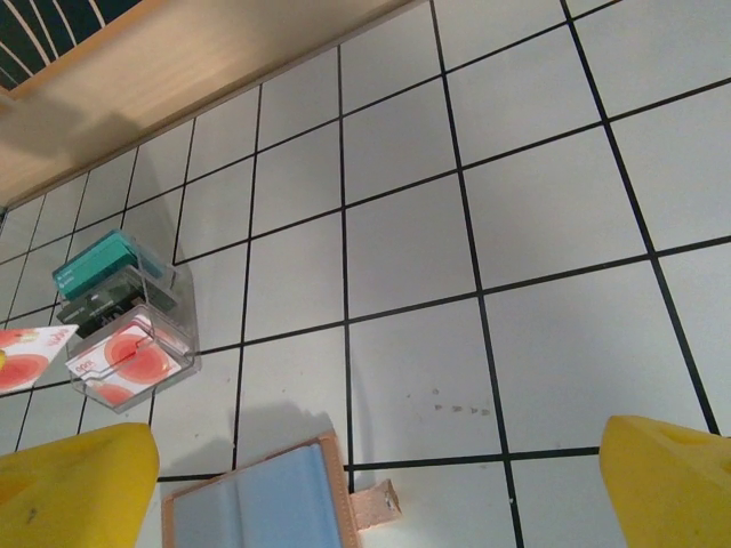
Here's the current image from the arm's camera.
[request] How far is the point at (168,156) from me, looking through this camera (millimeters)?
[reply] It's 535 mm away.
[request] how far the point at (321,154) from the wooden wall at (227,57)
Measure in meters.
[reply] About 0.207 m apart.
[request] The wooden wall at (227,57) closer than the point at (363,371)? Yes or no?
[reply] No.
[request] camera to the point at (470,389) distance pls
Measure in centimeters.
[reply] 27.5 cm.
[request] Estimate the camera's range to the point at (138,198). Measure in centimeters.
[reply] 53.2 cm.
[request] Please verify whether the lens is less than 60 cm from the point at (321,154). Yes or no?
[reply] Yes.
